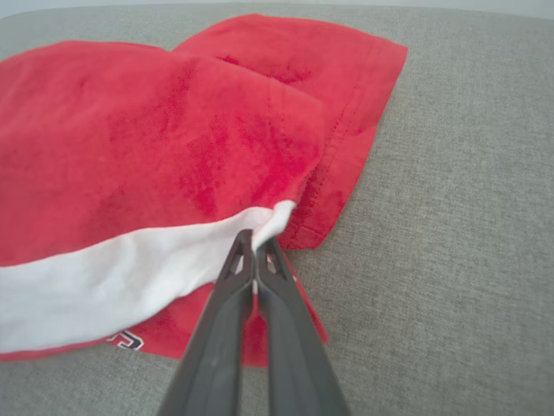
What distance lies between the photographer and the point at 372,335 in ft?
0.365

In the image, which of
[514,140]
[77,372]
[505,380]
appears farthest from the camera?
[514,140]

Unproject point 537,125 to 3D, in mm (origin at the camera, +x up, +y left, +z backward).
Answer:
(44, -138, -153)

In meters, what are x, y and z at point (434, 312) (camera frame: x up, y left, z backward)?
(-0.042, -0.063, -0.112)

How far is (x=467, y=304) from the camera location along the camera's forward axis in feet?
0.366

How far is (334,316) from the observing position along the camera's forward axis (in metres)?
0.117

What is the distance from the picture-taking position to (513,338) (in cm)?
10.3

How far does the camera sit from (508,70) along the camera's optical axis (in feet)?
0.597

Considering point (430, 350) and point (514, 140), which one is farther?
point (514, 140)

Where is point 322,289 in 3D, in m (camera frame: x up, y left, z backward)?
(-0.036, -0.020, -0.123)

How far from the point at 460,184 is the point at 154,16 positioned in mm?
360

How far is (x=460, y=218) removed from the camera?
13.0 cm

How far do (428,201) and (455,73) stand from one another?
105 mm

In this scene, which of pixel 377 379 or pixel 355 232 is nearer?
pixel 377 379

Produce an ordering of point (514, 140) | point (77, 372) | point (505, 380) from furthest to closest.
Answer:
point (514, 140)
point (77, 372)
point (505, 380)

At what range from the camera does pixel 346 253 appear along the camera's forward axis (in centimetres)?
13.0

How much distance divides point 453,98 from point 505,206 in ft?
0.252

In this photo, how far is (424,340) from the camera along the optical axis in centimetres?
10.8

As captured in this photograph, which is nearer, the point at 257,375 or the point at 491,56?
the point at 257,375

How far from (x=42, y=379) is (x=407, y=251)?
18.8 cm

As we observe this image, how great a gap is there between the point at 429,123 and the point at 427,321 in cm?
10.9

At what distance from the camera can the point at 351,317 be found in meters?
0.116

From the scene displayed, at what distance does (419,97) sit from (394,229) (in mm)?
94
